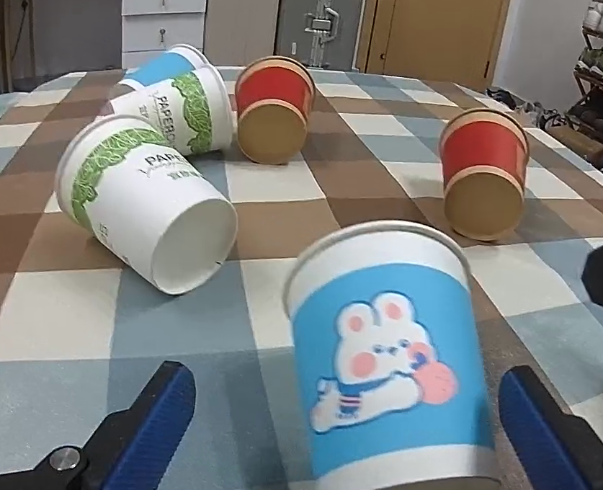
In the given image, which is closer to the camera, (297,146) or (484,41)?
(297,146)

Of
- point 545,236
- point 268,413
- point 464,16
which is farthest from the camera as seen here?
point 464,16

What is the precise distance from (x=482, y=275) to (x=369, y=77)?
1.586 ft

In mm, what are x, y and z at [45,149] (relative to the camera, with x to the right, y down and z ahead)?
(-226, -83, 336)

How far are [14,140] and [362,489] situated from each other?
0.418 meters

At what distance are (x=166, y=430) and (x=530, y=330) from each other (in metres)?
0.194

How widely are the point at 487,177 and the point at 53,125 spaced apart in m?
0.394

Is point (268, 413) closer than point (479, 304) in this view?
Yes

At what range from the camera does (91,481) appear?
0.064 metres

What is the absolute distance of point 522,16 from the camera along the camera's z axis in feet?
7.613

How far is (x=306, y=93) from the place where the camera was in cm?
35.6

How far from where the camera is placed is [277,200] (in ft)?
0.975

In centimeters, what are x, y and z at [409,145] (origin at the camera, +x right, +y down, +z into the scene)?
(10.4, -9.8, 41.7)

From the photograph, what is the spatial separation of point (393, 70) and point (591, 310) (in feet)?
8.135

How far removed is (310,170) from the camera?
0.341 metres

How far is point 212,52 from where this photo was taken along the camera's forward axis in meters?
1.678

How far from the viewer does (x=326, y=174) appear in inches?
13.33

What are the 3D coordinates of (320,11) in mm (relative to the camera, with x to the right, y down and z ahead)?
(58, -965, 1659)

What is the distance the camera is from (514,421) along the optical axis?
3.68 inches

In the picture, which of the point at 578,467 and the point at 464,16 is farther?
the point at 464,16

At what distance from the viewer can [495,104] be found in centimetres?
62.6

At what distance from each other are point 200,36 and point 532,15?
202.5 cm

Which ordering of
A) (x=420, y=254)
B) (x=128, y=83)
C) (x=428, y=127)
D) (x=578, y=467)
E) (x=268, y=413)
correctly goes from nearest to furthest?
(x=578, y=467), (x=420, y=254), (x=268, y=413), (x=128, y=83), (x=428, y=127)
